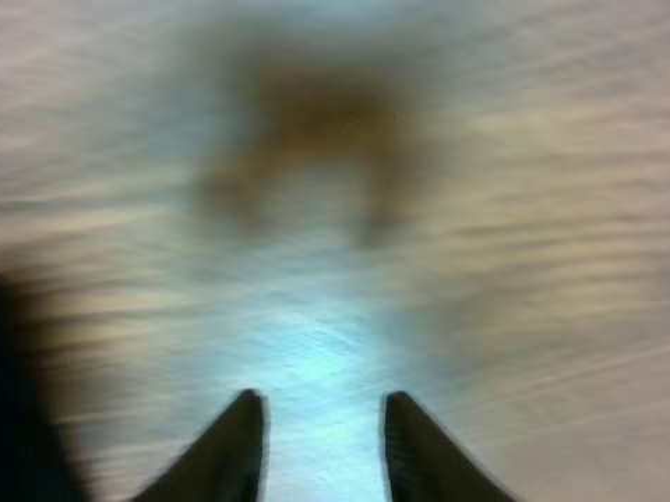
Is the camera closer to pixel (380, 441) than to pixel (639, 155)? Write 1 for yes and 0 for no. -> 0
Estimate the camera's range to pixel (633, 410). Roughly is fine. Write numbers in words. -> One hundred fifty-six millimetres.
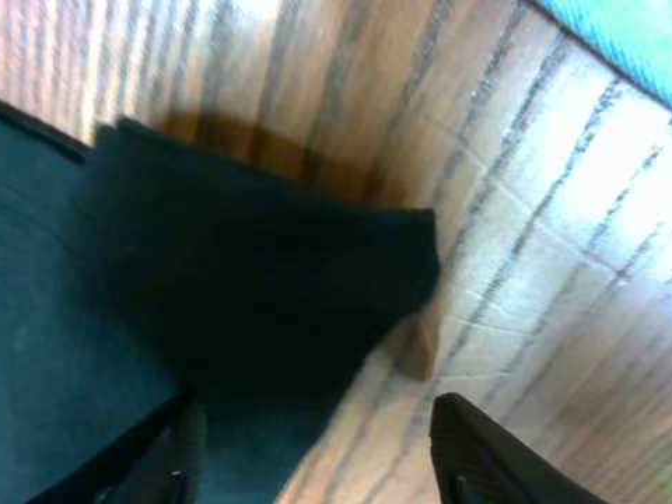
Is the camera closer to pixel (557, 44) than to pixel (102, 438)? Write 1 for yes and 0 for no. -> 1
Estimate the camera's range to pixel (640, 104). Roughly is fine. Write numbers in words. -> Seventy-five millimetres.
